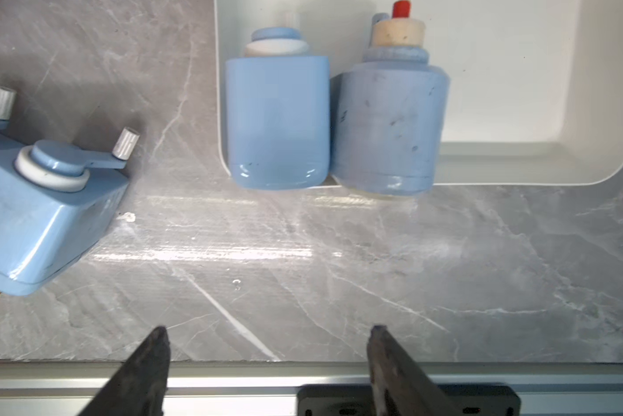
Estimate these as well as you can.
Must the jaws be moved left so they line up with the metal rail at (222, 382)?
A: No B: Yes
B: Yes
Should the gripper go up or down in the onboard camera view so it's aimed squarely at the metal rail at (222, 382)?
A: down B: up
A: down
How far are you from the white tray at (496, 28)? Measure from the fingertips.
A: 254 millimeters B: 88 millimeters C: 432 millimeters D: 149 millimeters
A: 254 millimeters
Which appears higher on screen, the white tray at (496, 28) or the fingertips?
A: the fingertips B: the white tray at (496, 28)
B: the white tray at (496, 28)
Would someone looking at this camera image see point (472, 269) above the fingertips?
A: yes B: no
A: yes
